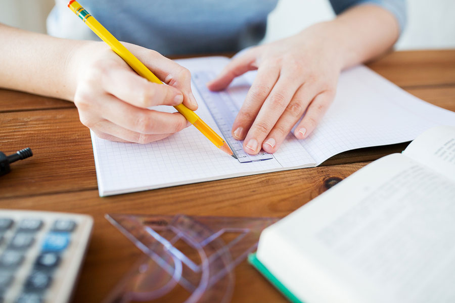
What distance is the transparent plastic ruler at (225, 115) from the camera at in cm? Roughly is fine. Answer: 37
